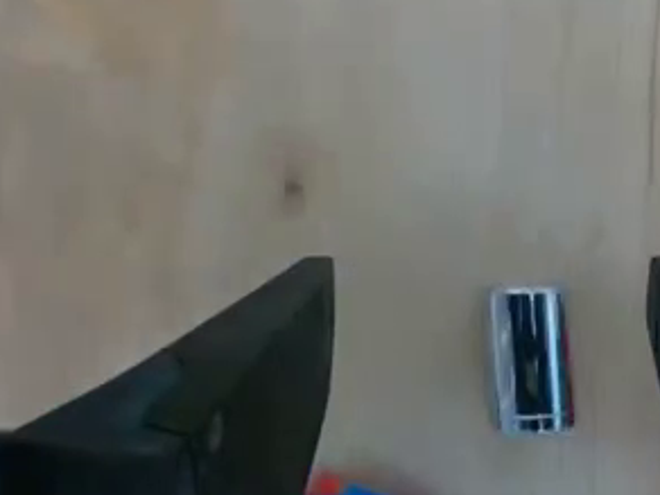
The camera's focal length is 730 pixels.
Prompt: Estimate the actual length of the small silver socket. Give it in inches. No need to be exact. Leave out the unit.
Response: 1

Prompt: What's the distance to the small silver socket from the camera position, in inches? No need to be exact. Leave out the unit.
Response: 6

